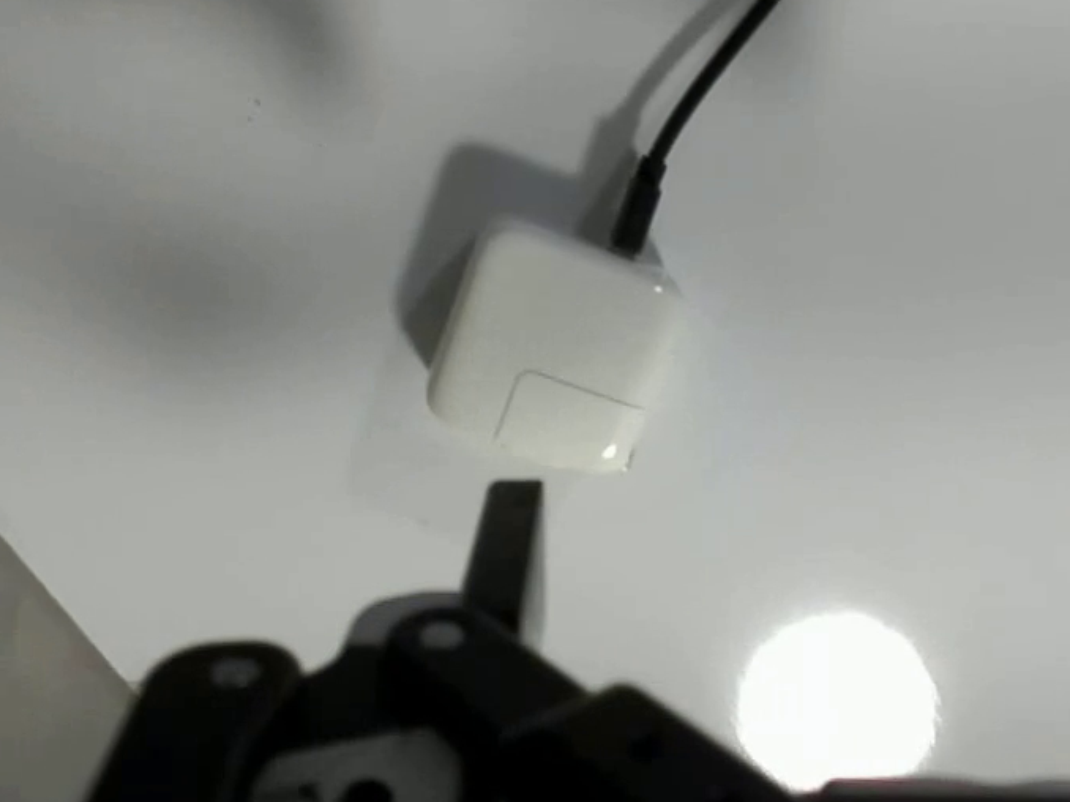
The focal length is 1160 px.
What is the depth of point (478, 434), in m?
0.236
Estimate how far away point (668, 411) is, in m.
0.271
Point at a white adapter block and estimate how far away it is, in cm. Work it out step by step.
Position in the image: (564, 324)
Opposite edges: (451, 313), (661, 388)
Size in pixels = √((661 - 451)² + (388 - 313)²) = 223 px
Real size ≈ 4.5 cm
Depth = focal length × real size / size in pixels = 1160 × 4.5 / 223 = 23.4 cm
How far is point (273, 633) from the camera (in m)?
0.277
